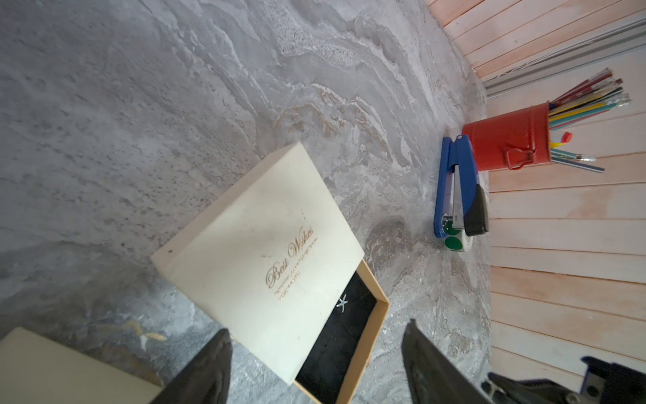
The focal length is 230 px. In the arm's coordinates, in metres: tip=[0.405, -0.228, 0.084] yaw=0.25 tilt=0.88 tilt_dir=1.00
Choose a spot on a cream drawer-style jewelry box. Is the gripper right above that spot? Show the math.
Cream drawer-style jewelry box: at (259, 251)
Spot straight below the gripper: (276, 313)
Error right in the image ≈ -0.011 m
Error up in the image ≈ 0.031 m
Image right, in the arm's axes = (cos(yaw), sin(yaw)) = (cos(0.25), sin(0.25)) = (0.969, 0.247)
Image up, in the arm's axes = (-sin(yaw), cos(yaw)) = (-0.247, 0.969)
Move = error right × image right + error up × image up = -0.011 × (0.969, 0.247) + 0.031 × (-0.247, 0.969) = (-0.018, 0.027) m
New position = tip + move = (0.405, -0.228) + (-0.018, 0.027) = (0.387, -0.201) m
Distance to move = √((-0.018)² + 0.027²) = 0.032 m
Lined up (within 0.02 m)? 0.032 ≥ 0.02, so no
